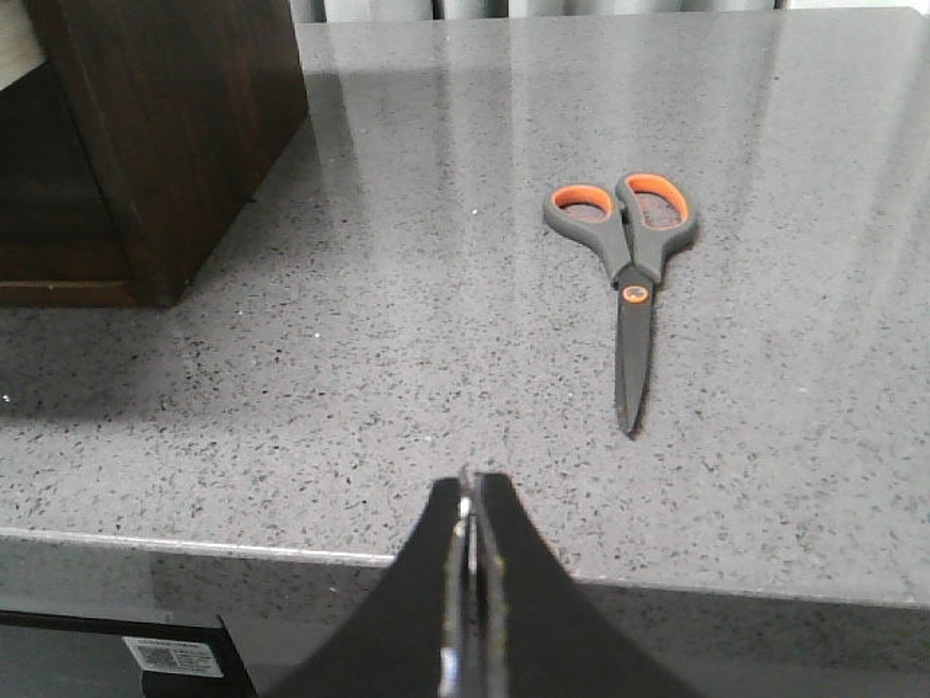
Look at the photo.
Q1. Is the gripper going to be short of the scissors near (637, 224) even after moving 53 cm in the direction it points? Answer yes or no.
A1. no

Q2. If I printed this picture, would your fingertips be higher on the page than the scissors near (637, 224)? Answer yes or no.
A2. no

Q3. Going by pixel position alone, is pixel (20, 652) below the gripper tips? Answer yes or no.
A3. yes

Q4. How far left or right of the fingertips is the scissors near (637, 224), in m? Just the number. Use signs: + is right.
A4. 0.089

